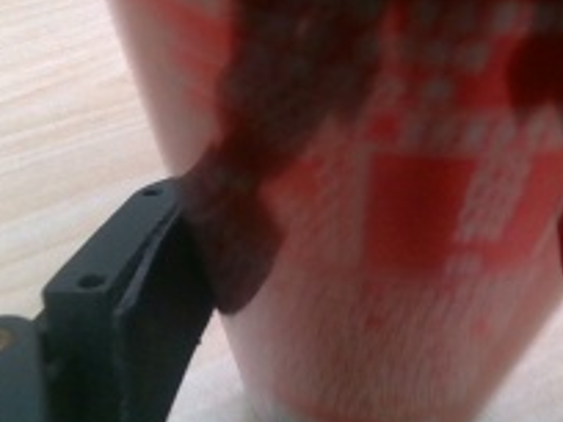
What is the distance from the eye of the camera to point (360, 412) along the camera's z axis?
105mm

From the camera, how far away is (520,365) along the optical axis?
14.8cm

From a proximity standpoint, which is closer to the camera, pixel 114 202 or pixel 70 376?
pixel 70 376

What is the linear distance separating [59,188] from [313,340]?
13.3 cm

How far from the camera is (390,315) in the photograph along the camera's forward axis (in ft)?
0.264

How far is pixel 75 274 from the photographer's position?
0.236 ft

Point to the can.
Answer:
(409,186)

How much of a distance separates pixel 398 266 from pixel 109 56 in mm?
177

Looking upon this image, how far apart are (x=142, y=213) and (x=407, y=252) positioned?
0.037 m

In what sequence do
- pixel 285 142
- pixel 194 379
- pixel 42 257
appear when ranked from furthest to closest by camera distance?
pixel 42 257, pixel 194 379, pixel 285 142

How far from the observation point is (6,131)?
0.659 ft

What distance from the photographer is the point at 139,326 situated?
0.072m

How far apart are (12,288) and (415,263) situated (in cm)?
13.1

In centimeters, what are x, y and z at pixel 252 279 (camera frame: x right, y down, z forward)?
(-0.3, 0.8, 7.3)

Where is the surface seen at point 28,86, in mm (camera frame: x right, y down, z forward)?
(-85, -43, 212)

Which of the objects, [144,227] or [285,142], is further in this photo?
[144,227]

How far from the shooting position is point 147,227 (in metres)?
0.081

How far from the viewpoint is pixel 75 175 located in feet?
0.621
